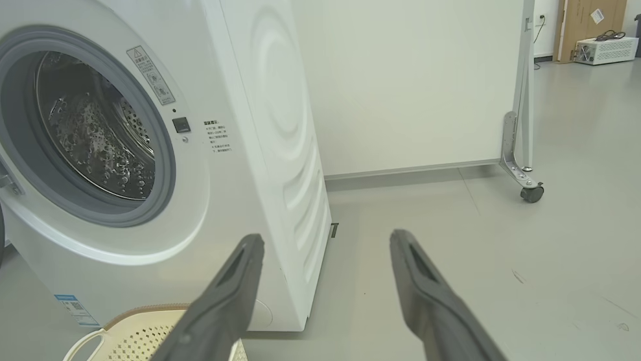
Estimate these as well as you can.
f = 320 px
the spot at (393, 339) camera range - 62.3 centimeters
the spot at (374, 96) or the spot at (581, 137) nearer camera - the spot at (374, 96)
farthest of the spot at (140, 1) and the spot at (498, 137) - the spot at (498, 137)
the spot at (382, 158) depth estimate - 114.3 centimeters
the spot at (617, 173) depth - 99.7 centimeters
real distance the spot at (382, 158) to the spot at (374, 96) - 21.8 centimeters
